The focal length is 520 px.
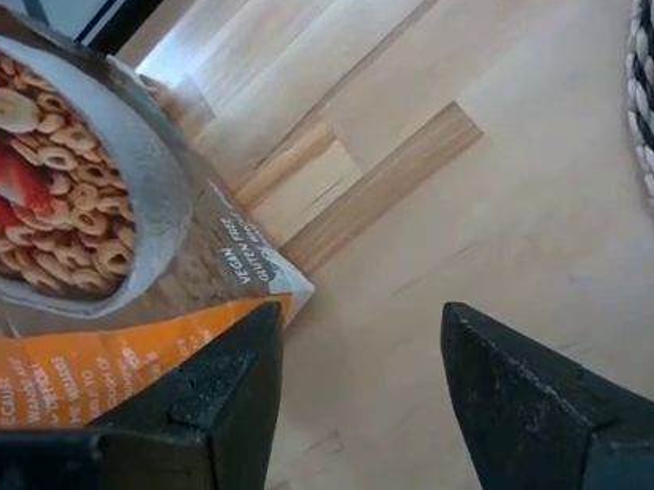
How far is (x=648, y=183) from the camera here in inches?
7.48

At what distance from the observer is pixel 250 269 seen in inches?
8.69

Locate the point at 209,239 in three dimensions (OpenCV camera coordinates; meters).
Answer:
(-0.050, -0.002, 0.219)

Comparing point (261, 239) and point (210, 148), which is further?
point (210, 148)

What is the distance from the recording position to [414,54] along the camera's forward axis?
241mm

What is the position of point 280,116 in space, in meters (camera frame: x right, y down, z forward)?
(-0.025, -0.068, 0.271)

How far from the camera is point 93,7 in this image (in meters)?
0.32

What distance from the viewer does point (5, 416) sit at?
115mm

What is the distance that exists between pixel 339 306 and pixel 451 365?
0.14 metres

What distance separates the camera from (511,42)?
222 millimetres

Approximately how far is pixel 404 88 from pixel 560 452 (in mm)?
204

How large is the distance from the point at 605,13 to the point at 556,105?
0.135ft

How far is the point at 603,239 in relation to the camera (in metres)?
0.20

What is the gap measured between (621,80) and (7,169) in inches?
9.12

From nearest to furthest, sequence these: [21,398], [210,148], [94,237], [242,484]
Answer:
[242,484] < [21,398] < [94,237] < [210,148]

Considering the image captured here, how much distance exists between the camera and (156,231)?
0.20 metres

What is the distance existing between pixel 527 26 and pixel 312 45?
0.10 metres

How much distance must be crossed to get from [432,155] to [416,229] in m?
0.03

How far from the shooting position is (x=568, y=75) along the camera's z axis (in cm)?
21.0

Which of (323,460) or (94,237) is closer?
(94,237)

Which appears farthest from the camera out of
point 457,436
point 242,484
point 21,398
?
point 457,436

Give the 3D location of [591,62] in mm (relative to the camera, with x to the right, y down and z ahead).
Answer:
(106, -74, 207)

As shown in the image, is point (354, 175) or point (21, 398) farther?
point (354, 175)
